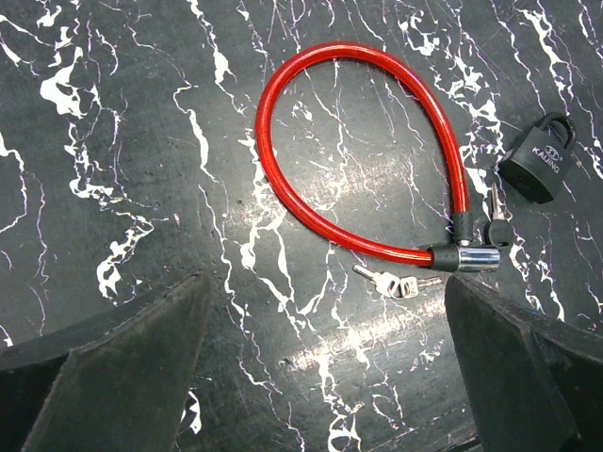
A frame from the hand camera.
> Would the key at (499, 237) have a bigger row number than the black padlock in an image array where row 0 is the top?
yes
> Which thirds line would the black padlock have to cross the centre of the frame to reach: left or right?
left
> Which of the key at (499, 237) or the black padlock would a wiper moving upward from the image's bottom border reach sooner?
the key
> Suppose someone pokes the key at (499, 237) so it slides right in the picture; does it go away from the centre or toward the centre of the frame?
away from the centre
